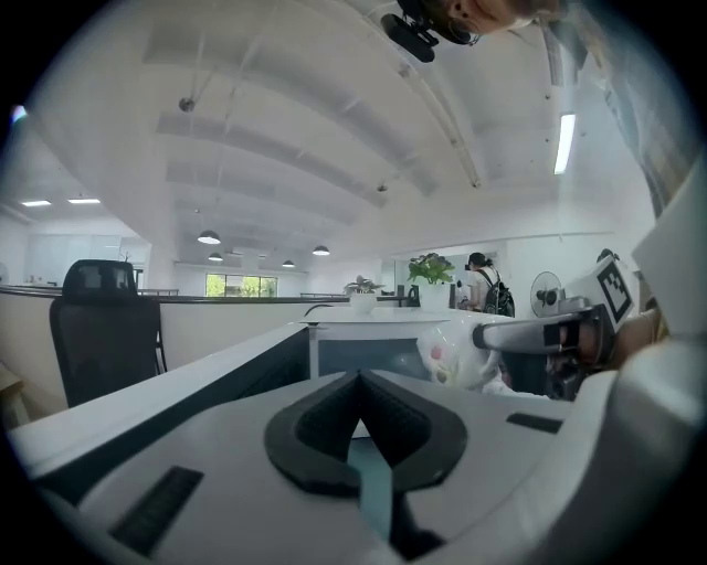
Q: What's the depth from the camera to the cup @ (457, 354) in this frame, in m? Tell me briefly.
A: It's 0.16 metres away.
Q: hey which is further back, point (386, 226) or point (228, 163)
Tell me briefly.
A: The farther one is point (386, 226).
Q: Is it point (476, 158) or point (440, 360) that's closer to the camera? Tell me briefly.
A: Looks like point (440, 360).
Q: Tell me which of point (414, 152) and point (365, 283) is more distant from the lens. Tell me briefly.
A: Point (414, 152) is farther.
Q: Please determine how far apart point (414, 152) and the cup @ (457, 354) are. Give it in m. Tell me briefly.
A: Somewhere around 3.58 metres.
